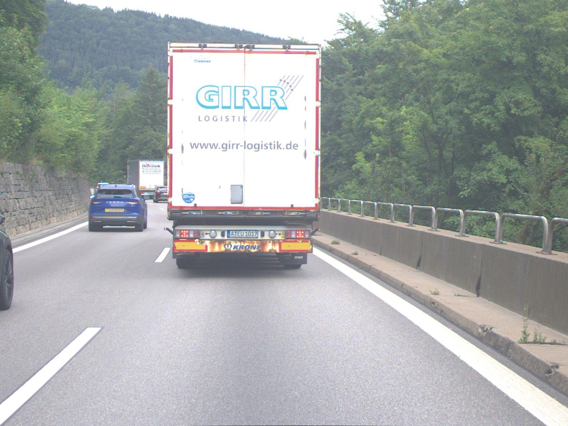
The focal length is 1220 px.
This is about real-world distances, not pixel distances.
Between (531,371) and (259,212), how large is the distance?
9.75 m

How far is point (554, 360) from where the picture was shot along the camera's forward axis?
998cm

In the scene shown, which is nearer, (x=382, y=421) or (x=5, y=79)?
(x=382, y=421)

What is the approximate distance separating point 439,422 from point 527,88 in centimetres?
3148

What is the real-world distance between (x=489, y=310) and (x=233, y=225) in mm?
9420

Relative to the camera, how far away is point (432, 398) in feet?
29.8

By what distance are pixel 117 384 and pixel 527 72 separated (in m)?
31.0

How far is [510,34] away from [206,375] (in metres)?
34.5

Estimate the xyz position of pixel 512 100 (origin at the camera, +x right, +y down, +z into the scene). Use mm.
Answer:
(7228, -3519, 38463)

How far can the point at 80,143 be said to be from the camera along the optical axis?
59.4m

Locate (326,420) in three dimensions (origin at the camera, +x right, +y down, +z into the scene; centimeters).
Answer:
(28, 137, 807)

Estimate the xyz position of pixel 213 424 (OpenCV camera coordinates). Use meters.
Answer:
(-0.46, 1.38, 8.04)

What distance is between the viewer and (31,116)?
40.0 metres

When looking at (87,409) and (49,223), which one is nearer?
(87,409)

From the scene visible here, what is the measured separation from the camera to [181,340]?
1253cm

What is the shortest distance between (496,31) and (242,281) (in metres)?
22.6

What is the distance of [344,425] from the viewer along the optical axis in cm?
788

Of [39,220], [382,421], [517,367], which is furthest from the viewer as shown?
[39,220]

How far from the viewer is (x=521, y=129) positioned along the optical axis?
43.5m

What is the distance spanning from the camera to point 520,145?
1685 inches

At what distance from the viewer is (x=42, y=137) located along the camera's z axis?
143 ft

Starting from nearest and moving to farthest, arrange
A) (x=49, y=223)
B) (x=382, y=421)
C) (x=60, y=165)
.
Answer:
(x=382, y=421)
(x=49, y=223)
(x=60, y=165)

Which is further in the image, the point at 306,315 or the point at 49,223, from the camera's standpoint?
the point at 49,223
